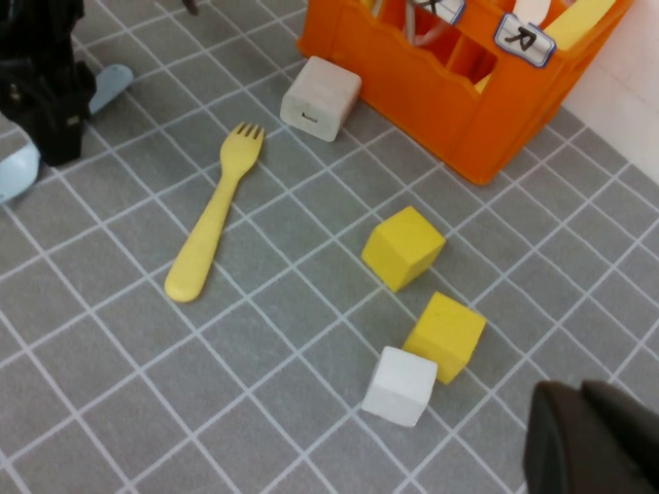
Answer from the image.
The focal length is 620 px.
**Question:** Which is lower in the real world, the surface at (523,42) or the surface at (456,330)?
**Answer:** The surface at (456,330).

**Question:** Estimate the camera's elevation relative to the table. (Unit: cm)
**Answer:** 35.4 centimetres.

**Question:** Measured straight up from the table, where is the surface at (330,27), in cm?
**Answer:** 4.0 centimetres.

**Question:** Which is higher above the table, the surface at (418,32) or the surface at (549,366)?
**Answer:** The surface at (418,32).

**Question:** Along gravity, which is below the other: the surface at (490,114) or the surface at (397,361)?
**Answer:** The surface at (397,361).

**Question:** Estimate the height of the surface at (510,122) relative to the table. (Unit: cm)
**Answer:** 6.7 centimetres.

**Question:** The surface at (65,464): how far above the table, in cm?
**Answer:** 0.0 centimetres.

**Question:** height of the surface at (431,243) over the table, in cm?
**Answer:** 3.7 centimetres.

